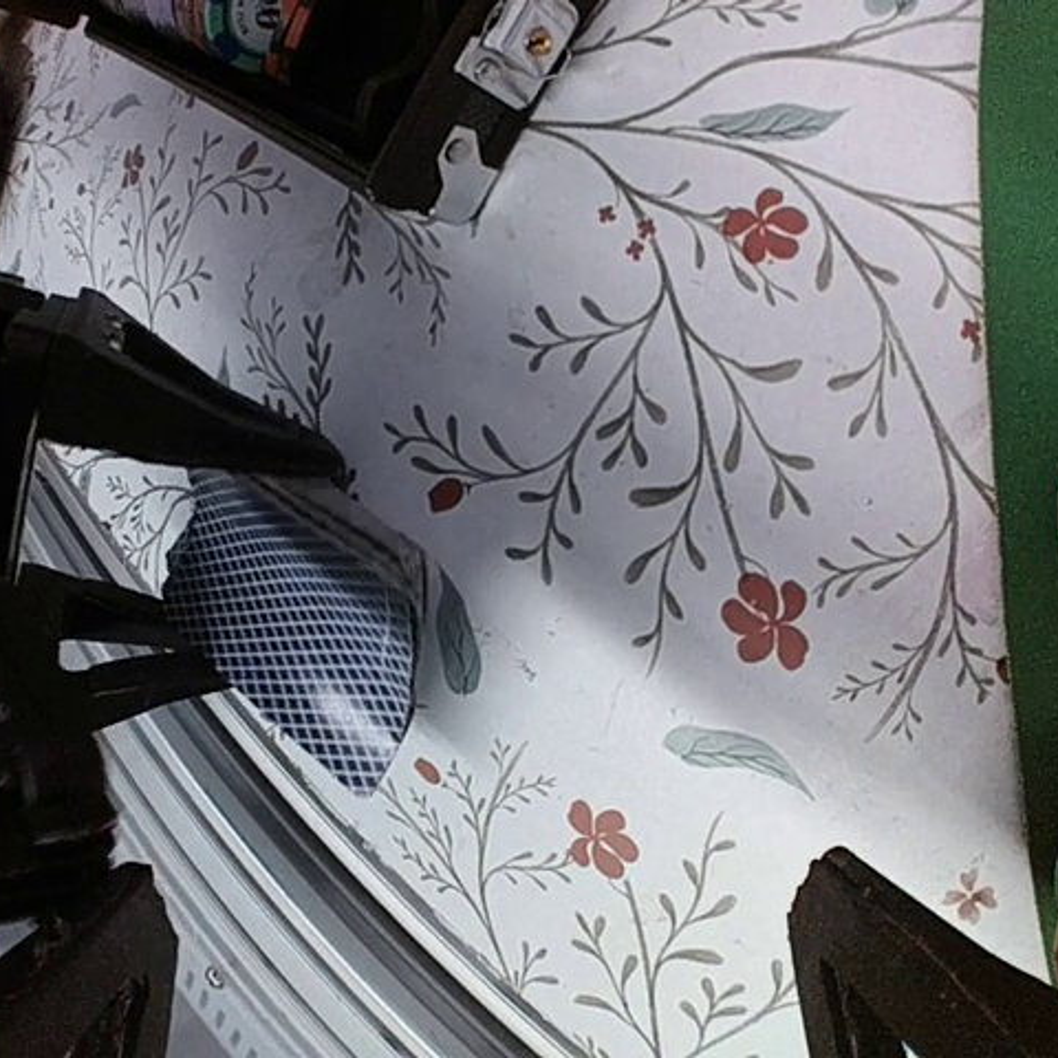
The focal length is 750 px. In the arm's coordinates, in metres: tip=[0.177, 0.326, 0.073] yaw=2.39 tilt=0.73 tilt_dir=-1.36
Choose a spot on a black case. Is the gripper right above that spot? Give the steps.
Black case: at (428, 137)
Going straight down, the gripper lands at: (665, 763)
Offset right in the image ≈ -0.033 m
Offset up in the image ≈ 0.126 m
Image right, in the arm's axes = (cos(yaw), sin(yaw)) = (cos(2.39), sin(2.39)) = (-0.731, 0.683)
Image up, in the arm's axes = (-sin(yaw), cos(yaw)) = (-0.683, -0.731)
Move = offset right · image right + offset up · image up = -0.033 · (-0.731, 0.683) + 0.126 · (-0.683, -0.731) = (-0.062, -0.115) m
New position = tip + move = (0.177, 0.326) + (-0.062, -0.115) = (0.115, 0.211) m
Length of the move = √((-0.062)² + (-0.115)²) = 0.131 m
Lined up (within 0.02 m)? 0.131 ≥ 0.02, so no
